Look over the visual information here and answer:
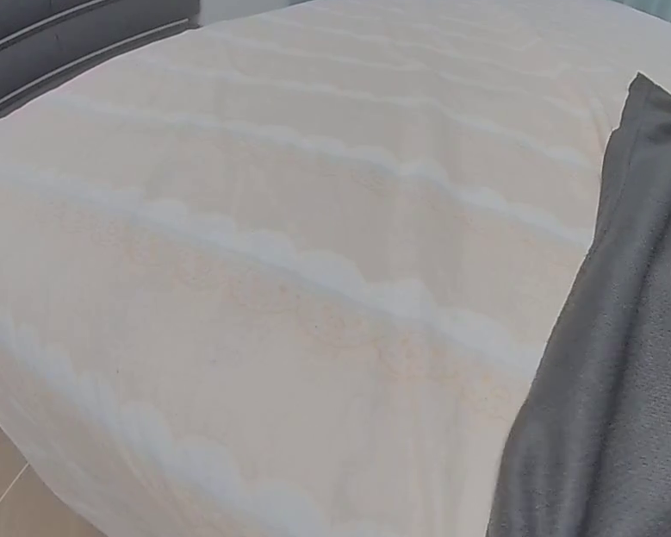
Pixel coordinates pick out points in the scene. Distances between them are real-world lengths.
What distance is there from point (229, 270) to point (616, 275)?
0.465 feet

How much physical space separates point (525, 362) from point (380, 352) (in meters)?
0.045

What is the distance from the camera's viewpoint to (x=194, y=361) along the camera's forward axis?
5.82 inches

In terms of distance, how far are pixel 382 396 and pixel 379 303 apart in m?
0.036

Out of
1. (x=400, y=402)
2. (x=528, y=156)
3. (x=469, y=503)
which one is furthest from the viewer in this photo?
(x=528, y=156)

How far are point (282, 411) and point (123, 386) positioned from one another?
0.199ft

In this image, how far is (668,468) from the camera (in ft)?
0.286

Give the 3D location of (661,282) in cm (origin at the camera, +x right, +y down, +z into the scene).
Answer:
(12.1, -0.2, 14.2)

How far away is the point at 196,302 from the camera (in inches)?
6.49

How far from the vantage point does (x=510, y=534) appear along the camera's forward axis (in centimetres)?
8.6

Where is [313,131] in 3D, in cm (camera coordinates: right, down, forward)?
(-1.4, -7.3, 25.7)

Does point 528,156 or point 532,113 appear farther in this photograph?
point 532,113

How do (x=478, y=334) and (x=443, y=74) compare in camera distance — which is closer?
(x=478, y=334)

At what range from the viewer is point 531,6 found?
695mm

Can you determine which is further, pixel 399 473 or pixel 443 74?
pixel 443 74

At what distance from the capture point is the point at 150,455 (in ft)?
0.457

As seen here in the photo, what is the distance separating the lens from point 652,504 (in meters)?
0.081

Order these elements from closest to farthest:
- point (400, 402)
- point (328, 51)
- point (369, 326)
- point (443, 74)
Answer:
1. point (400, 402)
2. point (369, 326)
3. point (443, 74)
4. point (328, 51)

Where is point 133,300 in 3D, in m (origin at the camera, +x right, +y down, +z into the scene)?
(-0.075, 0.008, 0.173)

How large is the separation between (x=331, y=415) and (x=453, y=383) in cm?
3.7

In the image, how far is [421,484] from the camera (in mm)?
105

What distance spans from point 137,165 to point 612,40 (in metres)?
0.607

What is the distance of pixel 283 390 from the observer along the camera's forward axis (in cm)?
13.3
